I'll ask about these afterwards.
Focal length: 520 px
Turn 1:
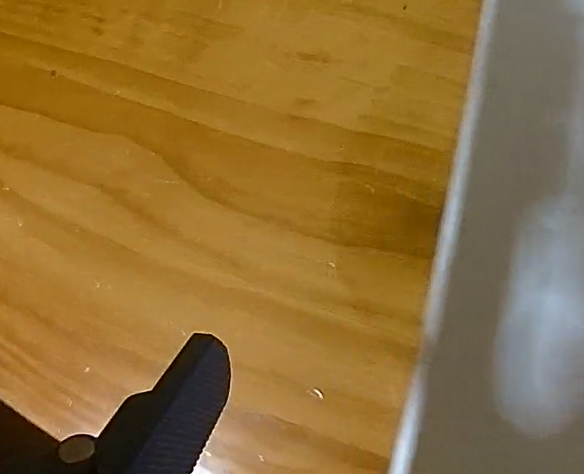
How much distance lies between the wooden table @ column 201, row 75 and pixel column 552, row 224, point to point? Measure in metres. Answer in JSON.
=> {"result_m": 0.170}
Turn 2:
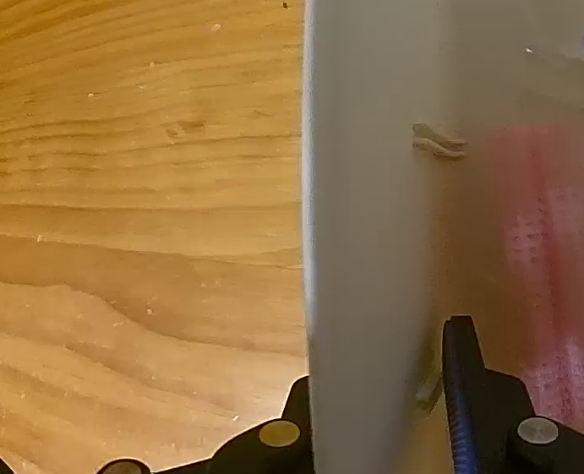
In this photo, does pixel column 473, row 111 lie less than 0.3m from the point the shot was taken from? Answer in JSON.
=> {"result": true}
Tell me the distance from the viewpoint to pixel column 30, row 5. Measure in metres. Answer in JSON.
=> {"result_m": 0.241}
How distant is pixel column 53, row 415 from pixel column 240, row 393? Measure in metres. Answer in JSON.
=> {"result_m": 0.131}
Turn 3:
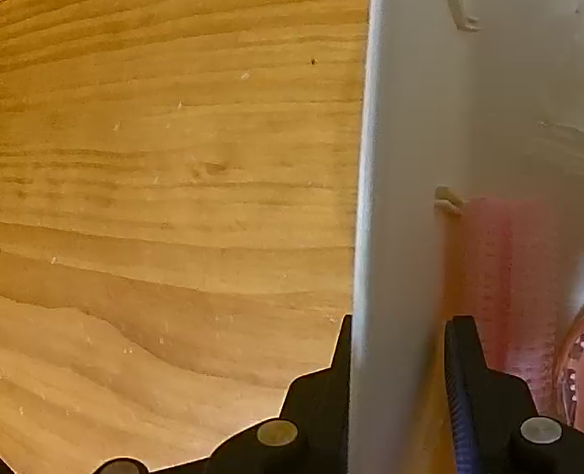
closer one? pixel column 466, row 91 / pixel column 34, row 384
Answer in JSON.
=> {"result": "pixel column 466, row 91"}
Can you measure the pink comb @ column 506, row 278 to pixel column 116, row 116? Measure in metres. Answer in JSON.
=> {"result_m": 0.191}
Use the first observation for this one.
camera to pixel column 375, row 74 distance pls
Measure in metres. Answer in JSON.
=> {"result_m": 0.219}
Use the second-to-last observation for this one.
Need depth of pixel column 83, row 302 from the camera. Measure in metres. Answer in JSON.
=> {"result_m": 0.232}
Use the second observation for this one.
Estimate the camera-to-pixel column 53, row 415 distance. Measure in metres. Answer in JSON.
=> {"result_m": 0.253}
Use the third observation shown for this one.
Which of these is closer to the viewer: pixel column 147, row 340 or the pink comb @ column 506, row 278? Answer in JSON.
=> {"result": "pink comb @ column 506, row 278"}
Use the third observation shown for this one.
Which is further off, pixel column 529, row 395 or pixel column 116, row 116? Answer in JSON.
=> {"result": "pixel column 116, row 116"}
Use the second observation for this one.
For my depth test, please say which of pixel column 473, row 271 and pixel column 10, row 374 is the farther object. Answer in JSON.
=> {"result": "pixel column 10, row 374"}
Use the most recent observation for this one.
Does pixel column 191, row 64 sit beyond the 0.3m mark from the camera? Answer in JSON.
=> {"result": false}
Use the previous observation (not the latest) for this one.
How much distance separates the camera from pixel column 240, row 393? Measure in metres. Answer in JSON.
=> {"result_m": 0.200}
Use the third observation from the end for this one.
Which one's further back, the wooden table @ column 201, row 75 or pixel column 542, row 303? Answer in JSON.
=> {"result": "wooden table @ column 201, row 75"}
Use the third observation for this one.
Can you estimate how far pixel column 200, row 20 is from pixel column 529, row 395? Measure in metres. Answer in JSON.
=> {"result_m": 0.205}
